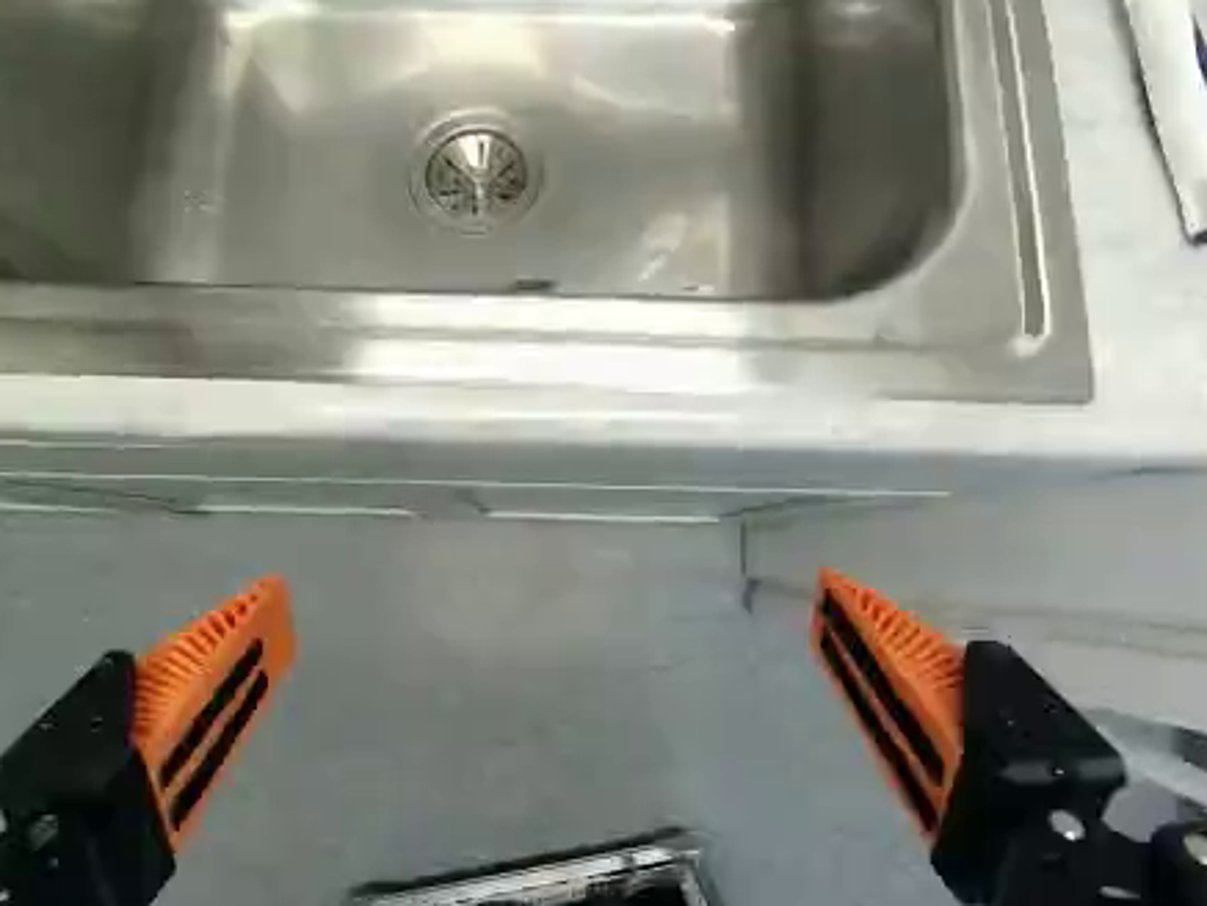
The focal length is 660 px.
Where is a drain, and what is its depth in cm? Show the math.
Pixel: (476, 183)
Edges: (415, 178), (537, 178)
Size in pixels = 537 − 415 = 122 px
Physical size ≈ 9.9 cm
Depth = focal length × physical size / size in pixels = 660 × 9.9 / 122 = 53.6 cm
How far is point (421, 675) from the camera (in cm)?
112.8
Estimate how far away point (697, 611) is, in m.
1.140
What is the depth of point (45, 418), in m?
0.300
